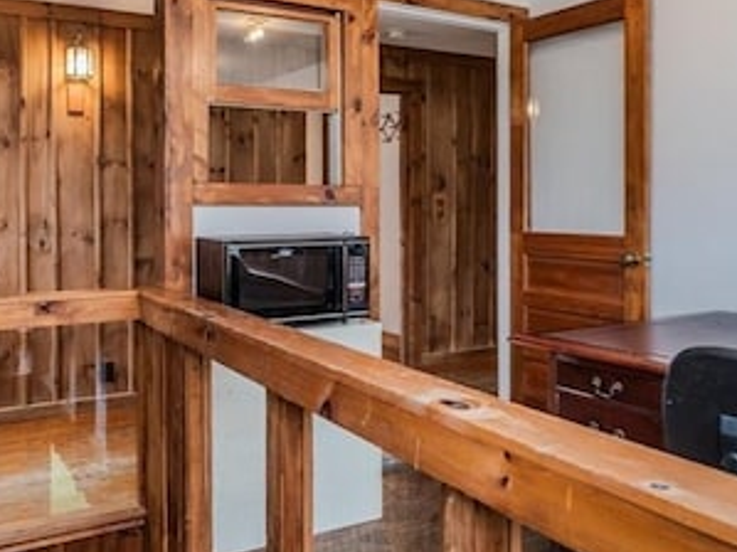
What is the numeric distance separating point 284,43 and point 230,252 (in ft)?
3.37

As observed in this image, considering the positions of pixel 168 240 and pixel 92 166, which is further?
pixel 92 166

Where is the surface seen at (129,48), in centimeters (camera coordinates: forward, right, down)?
(443, -139, -134)

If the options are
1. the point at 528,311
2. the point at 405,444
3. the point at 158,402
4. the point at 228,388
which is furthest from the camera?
the point at 528,311

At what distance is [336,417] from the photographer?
49.2 inches

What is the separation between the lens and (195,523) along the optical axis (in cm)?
204

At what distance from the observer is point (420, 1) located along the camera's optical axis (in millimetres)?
3510

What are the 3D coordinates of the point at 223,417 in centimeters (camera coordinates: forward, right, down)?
(289, -53, 51)

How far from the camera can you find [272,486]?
57.0 inches

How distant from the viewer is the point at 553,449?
872 mm

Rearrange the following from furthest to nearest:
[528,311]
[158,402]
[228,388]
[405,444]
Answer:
[528,311] → [228,388] → [158,402] → [405,444]

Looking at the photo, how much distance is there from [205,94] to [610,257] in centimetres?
187

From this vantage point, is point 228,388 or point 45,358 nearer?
point 228,388

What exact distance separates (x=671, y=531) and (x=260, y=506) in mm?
2250

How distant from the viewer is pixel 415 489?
11.8 ft

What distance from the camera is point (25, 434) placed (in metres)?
3.84

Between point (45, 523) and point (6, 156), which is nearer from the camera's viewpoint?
point (45, 523)

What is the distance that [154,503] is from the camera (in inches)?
98.4

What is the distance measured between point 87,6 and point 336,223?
2.15m

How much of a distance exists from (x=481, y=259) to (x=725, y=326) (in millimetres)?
3664

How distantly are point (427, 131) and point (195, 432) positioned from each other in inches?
169

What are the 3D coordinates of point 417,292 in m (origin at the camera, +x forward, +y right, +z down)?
(6.00, 0.38, 0.11)

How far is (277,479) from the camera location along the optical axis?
4.70 ft
